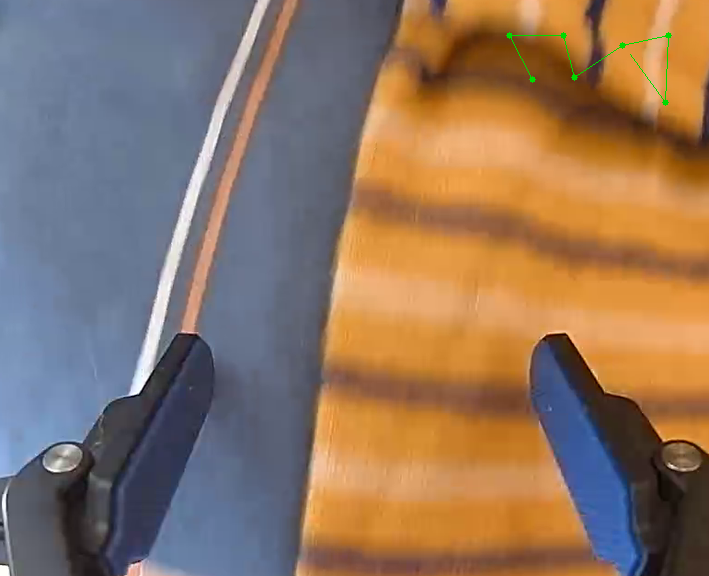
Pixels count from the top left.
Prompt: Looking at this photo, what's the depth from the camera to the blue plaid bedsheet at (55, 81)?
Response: About 12.7 cm.

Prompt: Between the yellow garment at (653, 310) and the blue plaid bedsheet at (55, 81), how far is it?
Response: About 16.8 cm.

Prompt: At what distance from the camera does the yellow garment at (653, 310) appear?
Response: About 13.5 cm.

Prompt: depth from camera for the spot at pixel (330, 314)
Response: About 12.5 cm.

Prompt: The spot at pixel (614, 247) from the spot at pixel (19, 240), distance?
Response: About 15.0 cm.

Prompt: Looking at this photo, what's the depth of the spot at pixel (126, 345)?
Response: About 12.2 cm.

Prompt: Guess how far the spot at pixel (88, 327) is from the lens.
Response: About 12.1 cm.

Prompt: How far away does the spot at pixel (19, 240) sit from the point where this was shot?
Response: About 12.2 cm.

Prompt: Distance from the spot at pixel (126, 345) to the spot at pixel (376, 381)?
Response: About 5.6 cm.

